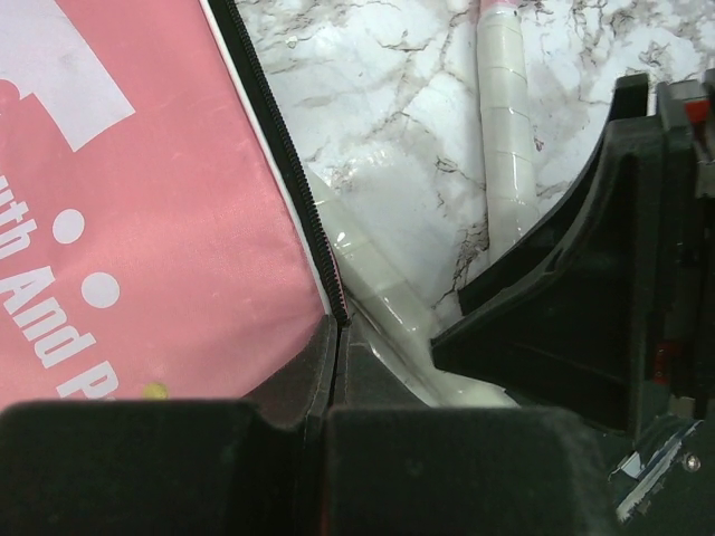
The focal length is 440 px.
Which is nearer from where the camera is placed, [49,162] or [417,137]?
[49,162]

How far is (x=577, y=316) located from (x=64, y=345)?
186 mm

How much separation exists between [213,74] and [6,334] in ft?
0.423

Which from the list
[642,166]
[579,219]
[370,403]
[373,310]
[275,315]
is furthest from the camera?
[373,310]

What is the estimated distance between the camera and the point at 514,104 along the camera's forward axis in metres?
0.226

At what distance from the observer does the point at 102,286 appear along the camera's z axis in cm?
16.8

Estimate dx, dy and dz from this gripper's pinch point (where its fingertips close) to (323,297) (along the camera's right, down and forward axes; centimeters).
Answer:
(-0.7, -1.0, 0.5)

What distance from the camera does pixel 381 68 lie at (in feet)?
0.777

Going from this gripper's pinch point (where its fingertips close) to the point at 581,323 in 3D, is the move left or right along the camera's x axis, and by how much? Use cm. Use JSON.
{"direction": "right", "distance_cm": 7.6}

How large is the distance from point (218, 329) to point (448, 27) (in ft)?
0.709

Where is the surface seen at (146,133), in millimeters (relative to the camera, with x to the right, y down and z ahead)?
(-85, -56, 173)

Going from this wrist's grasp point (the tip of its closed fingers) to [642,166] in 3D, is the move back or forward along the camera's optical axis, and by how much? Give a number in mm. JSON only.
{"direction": "back", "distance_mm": 50}

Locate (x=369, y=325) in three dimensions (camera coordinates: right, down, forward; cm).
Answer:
(0.4, 2.4, 20.5)

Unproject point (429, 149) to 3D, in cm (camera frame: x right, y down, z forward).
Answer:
(3.8, -6.8, 24.1)

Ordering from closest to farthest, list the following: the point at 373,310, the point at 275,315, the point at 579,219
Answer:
the point at 579,219 → the point at 275,315 → the point at 373,310

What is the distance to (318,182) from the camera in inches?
8.14

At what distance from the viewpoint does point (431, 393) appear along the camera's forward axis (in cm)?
21.1

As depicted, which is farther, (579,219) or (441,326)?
(441,326)

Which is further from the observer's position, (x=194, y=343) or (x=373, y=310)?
(x=373, y=310)

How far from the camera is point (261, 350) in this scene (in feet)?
0.532

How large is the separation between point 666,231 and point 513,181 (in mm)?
120

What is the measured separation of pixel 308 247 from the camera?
15.7 cm

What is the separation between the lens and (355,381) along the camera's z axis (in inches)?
3.58

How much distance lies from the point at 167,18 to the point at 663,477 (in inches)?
14.12

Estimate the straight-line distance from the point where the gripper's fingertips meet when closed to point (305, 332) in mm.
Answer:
16

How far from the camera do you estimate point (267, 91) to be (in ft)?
0.557

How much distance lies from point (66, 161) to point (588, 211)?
19.1 cm
